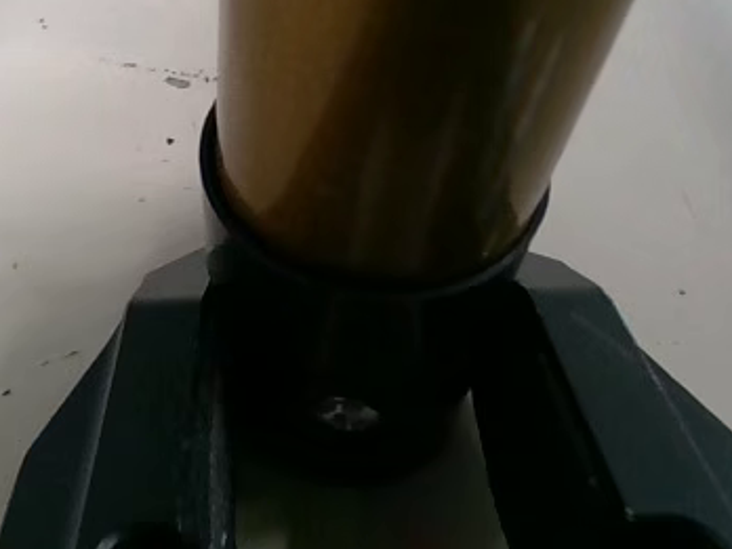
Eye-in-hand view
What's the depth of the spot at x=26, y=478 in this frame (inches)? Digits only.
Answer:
2.5
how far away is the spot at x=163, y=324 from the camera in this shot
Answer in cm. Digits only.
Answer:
7.2
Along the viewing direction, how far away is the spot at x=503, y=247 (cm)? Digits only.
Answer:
7.1
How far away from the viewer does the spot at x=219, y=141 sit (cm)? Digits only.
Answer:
7.1
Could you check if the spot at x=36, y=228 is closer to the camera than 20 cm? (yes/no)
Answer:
yes
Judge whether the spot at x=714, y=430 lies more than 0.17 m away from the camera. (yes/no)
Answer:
no
